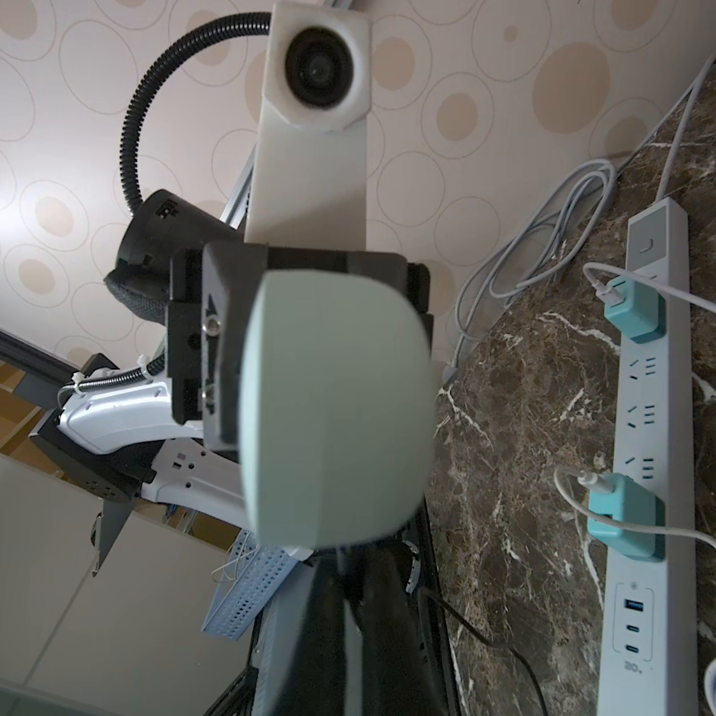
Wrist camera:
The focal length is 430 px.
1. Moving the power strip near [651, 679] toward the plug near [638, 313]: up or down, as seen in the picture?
up
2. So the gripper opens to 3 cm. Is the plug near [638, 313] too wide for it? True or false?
true
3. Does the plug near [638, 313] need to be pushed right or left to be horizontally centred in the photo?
left
